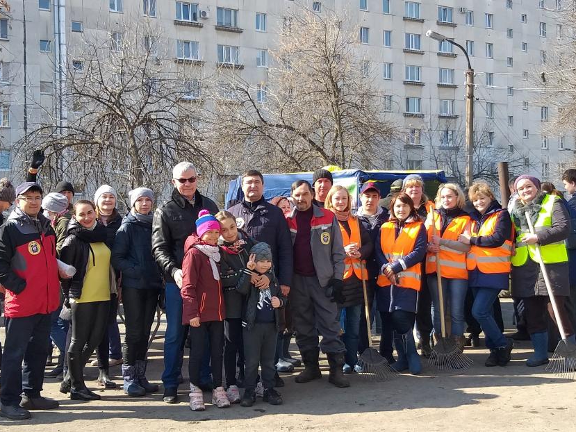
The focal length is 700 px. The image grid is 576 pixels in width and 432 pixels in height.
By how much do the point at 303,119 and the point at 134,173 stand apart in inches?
385

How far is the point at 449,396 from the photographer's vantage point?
240 inches

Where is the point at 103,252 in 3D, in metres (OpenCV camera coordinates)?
(-1.68, 0.33, 6.39)

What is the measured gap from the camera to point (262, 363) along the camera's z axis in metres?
6.09

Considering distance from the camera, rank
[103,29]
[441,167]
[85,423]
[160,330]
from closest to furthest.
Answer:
1. [85,423]
2. [160,330]
3. [103,29]
4. [441,167]

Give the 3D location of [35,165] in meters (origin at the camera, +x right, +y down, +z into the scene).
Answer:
(-2.71, -0.54, 7.52)

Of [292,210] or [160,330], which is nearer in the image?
[292,210]

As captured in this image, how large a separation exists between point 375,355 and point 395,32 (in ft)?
135

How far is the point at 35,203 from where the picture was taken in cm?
574

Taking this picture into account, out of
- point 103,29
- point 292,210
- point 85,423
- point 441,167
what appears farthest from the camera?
point 441,167

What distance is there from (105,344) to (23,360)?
1.07 metres

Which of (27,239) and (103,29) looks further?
(103,29)

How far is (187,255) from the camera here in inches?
229

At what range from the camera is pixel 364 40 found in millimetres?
44425

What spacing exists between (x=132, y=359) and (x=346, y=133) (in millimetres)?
16304

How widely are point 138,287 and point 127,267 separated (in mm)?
218

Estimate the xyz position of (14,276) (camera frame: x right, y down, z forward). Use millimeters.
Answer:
(-2132, 468, 5460)

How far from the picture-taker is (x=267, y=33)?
4083cm

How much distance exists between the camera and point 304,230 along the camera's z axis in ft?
22.0

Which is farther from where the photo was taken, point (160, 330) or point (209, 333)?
point (160, 330)

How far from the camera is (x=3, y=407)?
18.4ft

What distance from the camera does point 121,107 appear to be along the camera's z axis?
13859mm

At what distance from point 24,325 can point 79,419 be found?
2.86ft
